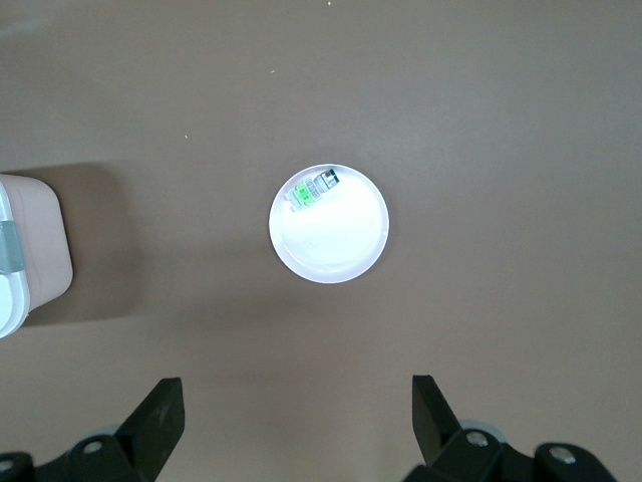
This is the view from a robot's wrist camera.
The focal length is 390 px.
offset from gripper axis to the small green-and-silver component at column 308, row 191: Left by 0.7 cm, up by 8.7 cm.
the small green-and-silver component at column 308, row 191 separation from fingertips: 43.9 cm.
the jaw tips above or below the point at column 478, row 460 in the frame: Above.
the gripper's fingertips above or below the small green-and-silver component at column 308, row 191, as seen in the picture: Below.
